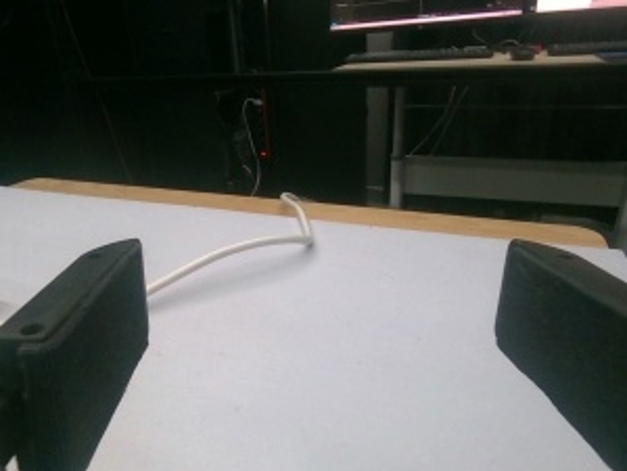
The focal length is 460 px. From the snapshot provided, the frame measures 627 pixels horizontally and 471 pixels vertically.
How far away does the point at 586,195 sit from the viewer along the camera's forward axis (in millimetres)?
1697

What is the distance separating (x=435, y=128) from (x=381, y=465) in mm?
2038

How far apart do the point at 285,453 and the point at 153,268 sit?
0.722ft

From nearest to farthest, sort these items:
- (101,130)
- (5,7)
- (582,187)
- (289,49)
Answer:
(5,7)
(101,130)
(582,187)
(289,49)

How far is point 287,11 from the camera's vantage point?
2073 millimetres

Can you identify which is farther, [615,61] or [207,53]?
[207,53]

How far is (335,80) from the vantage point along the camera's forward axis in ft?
3.809

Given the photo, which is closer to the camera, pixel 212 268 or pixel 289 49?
pixel 212 268

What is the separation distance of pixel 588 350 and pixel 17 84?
166.4cm

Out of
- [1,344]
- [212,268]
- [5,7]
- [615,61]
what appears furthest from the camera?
[5,7]

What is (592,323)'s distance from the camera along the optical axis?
0.077m

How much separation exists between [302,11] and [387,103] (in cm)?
61.3

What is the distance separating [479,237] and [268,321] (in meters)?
0.217

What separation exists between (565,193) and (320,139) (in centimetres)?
104.6

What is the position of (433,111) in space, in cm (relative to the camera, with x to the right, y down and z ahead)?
(52.9, -55.1, 208.0)

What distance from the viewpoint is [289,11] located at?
2.069 metres

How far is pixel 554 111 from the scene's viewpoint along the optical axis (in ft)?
6.212

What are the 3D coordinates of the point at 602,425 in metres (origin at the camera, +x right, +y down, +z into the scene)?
(0.045, 0.030, 0.076)

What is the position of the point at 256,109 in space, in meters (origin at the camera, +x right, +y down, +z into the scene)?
(-0.289, -0.621, 2.232)

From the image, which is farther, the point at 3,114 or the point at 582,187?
the point at 582,187

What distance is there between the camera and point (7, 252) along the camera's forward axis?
1.349ft

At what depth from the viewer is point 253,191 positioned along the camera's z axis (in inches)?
87.78

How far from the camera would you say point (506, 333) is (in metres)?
0.099
